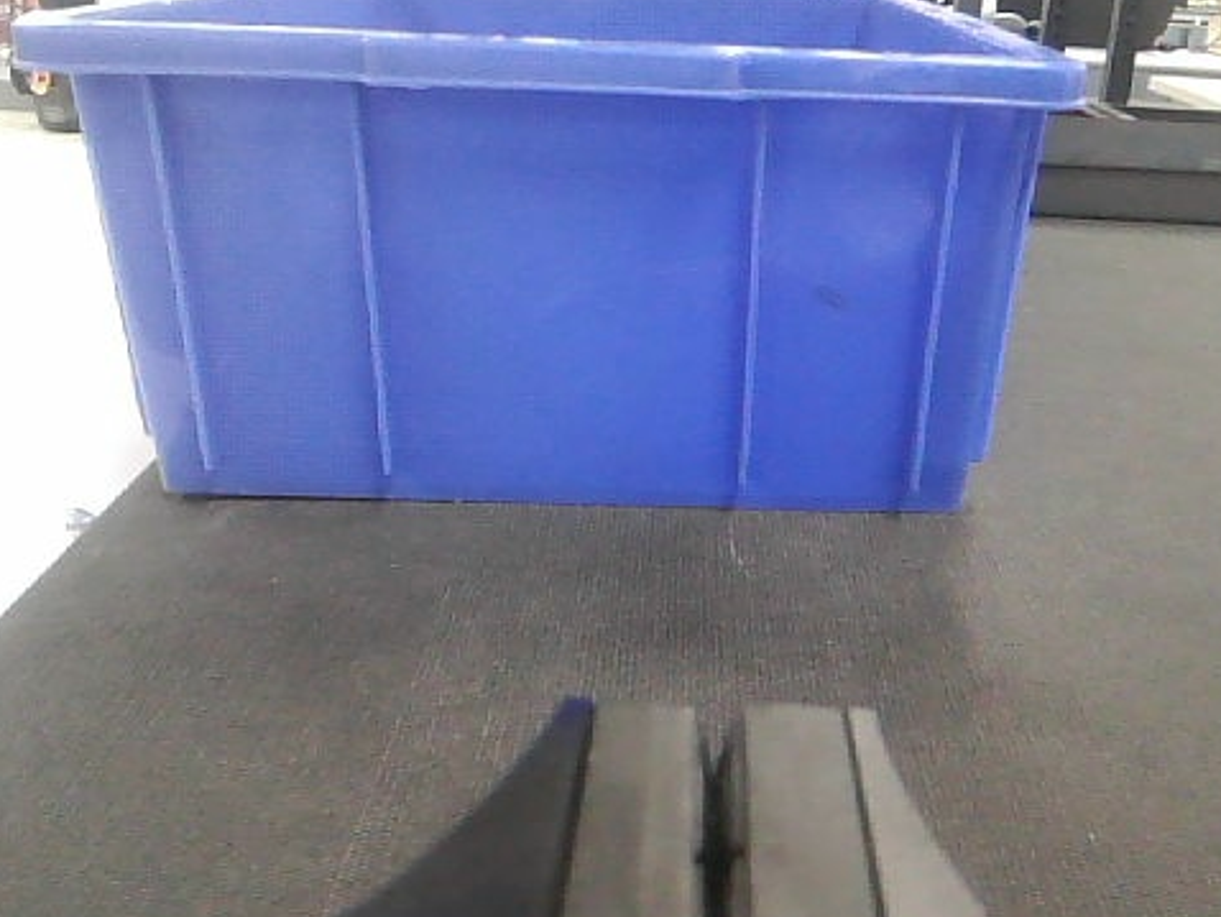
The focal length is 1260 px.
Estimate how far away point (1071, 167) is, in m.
1.031
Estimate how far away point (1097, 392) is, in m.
0.656
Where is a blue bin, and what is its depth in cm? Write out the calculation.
Location: (458, 233)
Edge pixels: (106, 227), (1020, 249)
Apparent size = sqrt((1020 - 106)^2 + (249 - 227)^2) = 914 px
Physical size: about 31.8 cm
Distance from the camera = focal length * physical size / apparent size = 1260 * 31.8 / 914 = 43.8 cm
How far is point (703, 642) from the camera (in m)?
0.404
